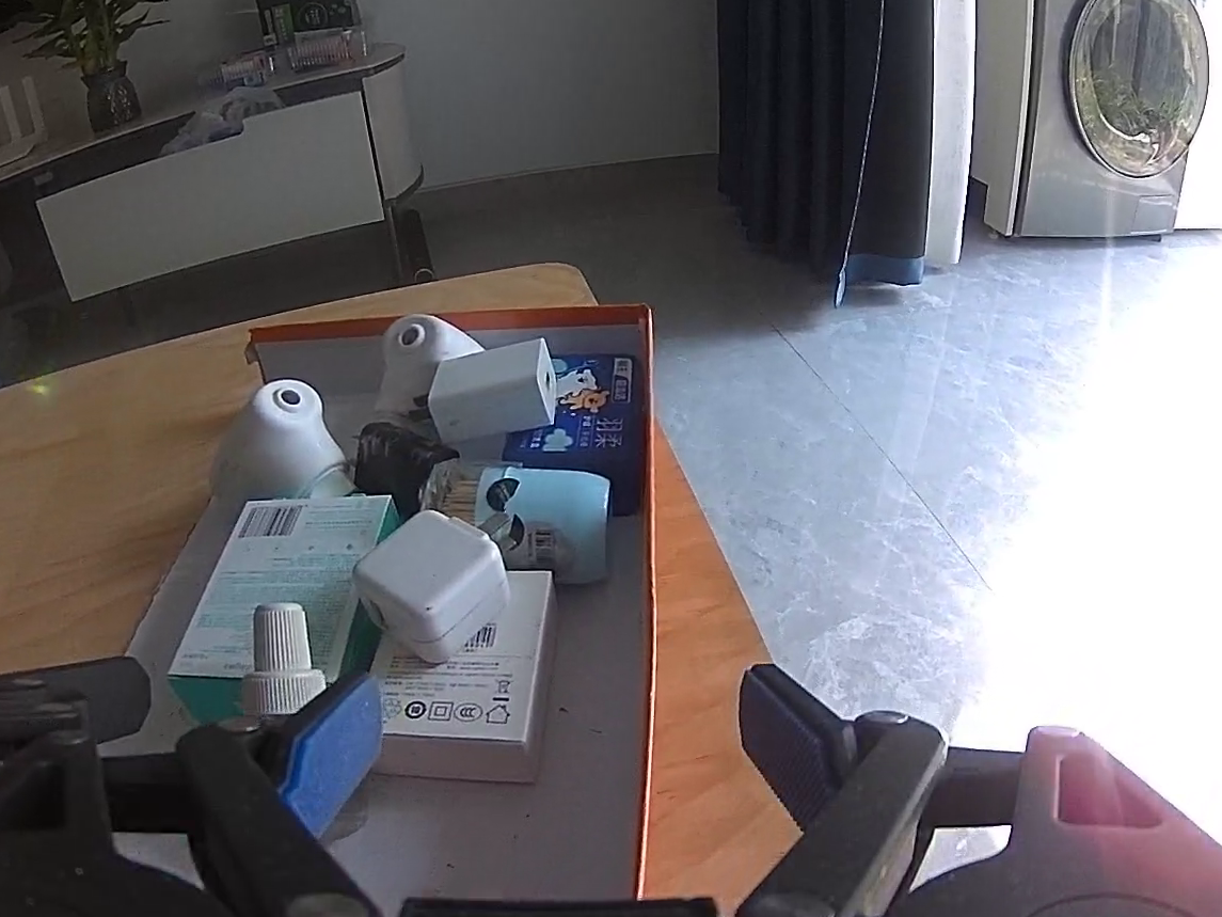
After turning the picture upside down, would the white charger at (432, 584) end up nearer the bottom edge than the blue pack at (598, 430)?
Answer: no
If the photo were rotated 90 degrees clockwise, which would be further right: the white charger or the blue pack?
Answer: the blue pack
